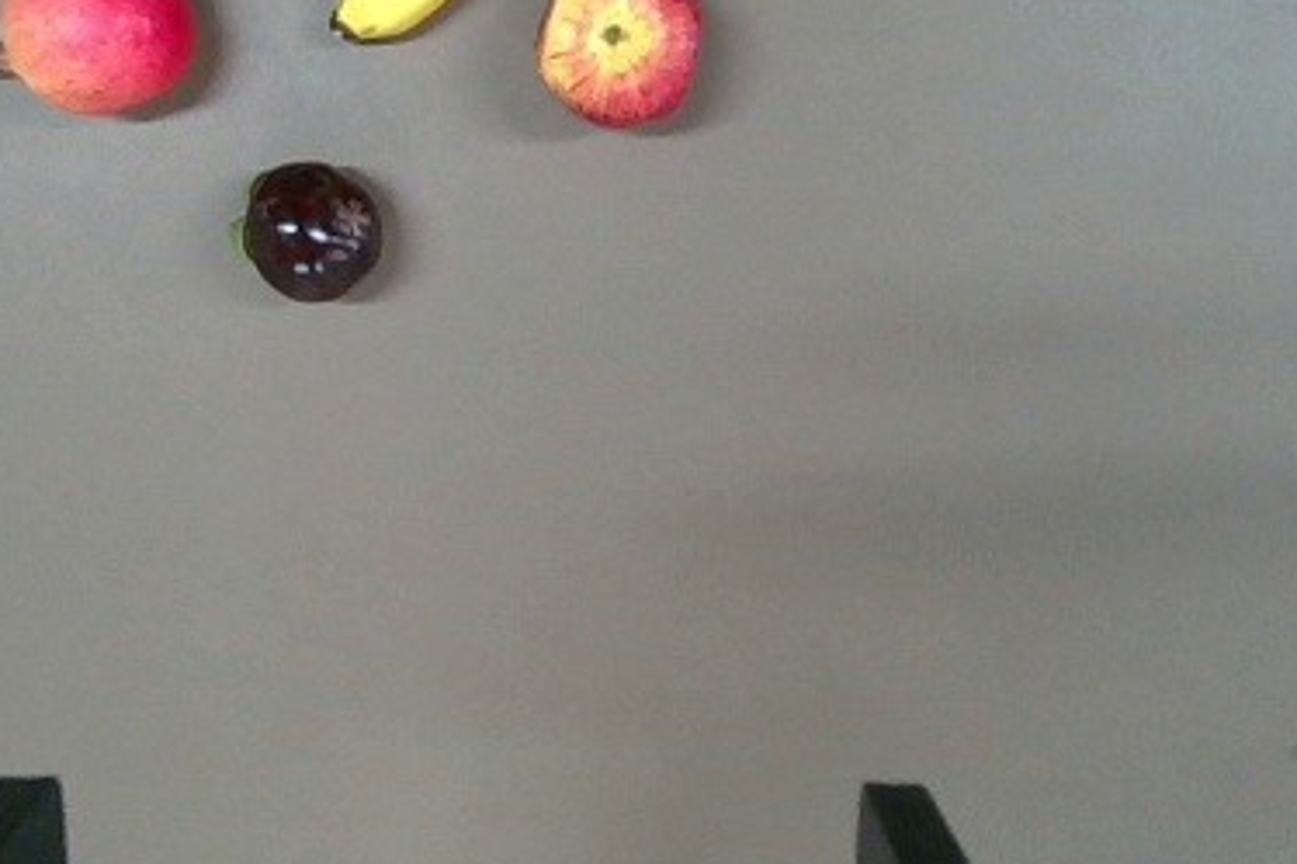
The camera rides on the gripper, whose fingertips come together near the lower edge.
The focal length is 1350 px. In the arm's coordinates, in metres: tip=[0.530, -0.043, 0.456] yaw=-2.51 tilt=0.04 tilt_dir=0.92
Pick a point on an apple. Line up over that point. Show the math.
Apple: at (622, 39)
Spot straight below the gripper: (564, 378)
Error right in the picture ≈ 0.029 m
Error up in the picture ≈ 0.145 m
Picture right, in the arm's axes = (cos(yaw), sin(yaw)) = (cos(-2.51), sin(-2.51)) = (-0.807, -0.590)
Picture up, in the arm's axes = (-sin(yaw), cos(yaw)) = (0.590, -0.807)
Move = error right * picture right + error up * picture up = 0.029 * (-0.807, -0.590) + 0.145 * (0.590, -0.807) = (0.062, -0.134) m
Goal = tip + move = (0.530, -0.043) + (0.062, -0.134) = (0.592, -0.177) m
Length of the move = sqrt(0.062^2 + (-0.134)^2) = 0.148 m
Lined up before moving (within 0.02 m)? 0.148 >= 0.02, so no
